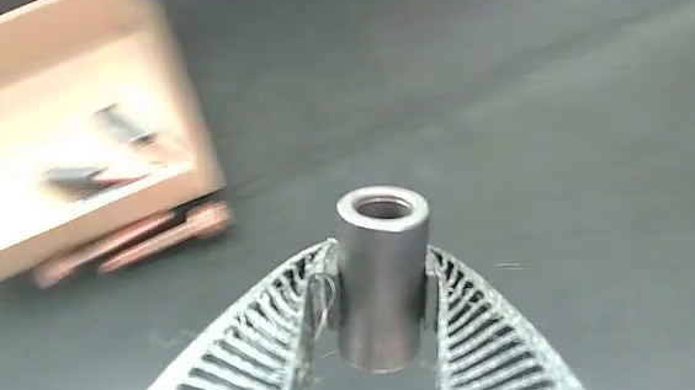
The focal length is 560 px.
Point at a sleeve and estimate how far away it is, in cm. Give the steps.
Position in the image: (383, 298)
Edge pixels: (383, 186), (383, 372)
Apparent size = 372 - 186 = 186 px
Actual size ≈ 4.3 cm
Depth = focal length * actual size / apparent size = 560 * 4.3 / 186 = 12.9 cm
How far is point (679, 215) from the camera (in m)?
0.30
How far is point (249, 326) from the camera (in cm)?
10.2
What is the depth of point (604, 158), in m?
0.32
